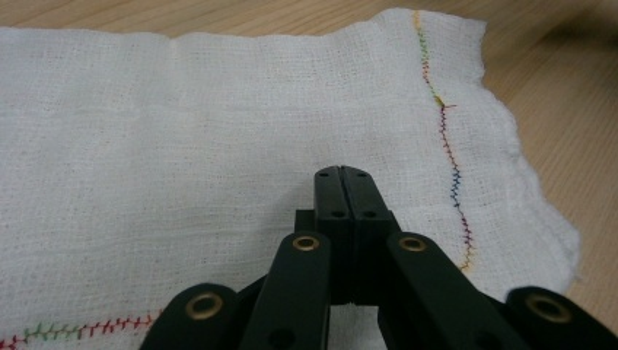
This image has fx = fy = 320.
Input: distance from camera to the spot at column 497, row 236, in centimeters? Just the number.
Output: 10.6
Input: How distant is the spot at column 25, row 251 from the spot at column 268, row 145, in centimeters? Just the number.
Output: 7.4
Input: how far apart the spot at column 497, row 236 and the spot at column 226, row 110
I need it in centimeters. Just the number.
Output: 10.5
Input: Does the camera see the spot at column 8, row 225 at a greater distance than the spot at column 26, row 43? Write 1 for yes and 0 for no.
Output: 0
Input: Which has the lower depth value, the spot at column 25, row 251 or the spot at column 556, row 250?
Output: spot at column 25, row 251
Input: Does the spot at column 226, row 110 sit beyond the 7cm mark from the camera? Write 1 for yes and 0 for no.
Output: 1
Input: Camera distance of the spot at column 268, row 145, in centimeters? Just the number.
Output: 11.2
